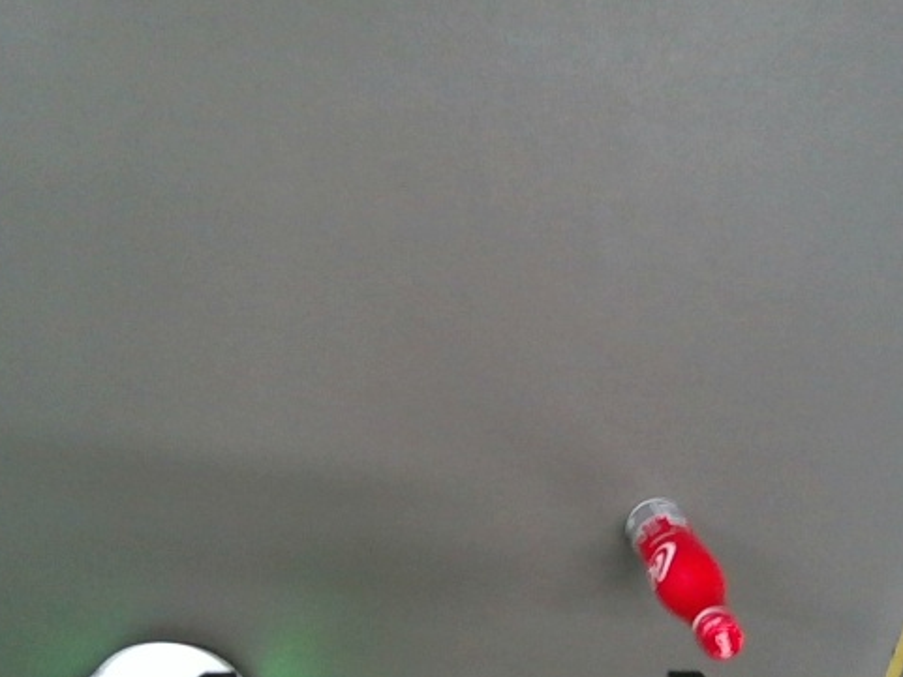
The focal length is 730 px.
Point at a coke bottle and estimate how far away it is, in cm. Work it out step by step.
Pixel: (684, 571)
Opposite edges: (659, 599), (714, 560)
Size in the image = sqrt((714 - 659)**2 + (599 - 560)**2) = 67 px
Real size ~ 4.9 cm
Distance from the camera = focal length * real size / size in the image = 730 * 4.9 / 67 = 53.4 cm
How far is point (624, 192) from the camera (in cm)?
54.8
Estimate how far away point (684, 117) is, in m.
0.534
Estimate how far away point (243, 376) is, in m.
0.574
